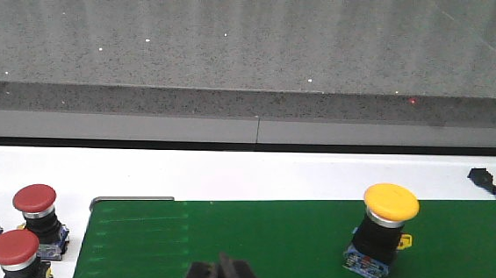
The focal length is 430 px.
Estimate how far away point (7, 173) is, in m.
0.548
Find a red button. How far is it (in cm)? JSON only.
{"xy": [13, 247], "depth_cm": 35.3}
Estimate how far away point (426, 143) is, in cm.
60.8
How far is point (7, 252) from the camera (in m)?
0.349
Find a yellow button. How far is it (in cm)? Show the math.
Position in the image: (391, 202)
Edges: (365, 202), (418, 202)
Size in pixels = 418 - 365 = 53 px
True size ~ 3.8 cm
Distance = focal length * true size / size in pixels = 430 * 3.8 / 53 = 30.8 cm
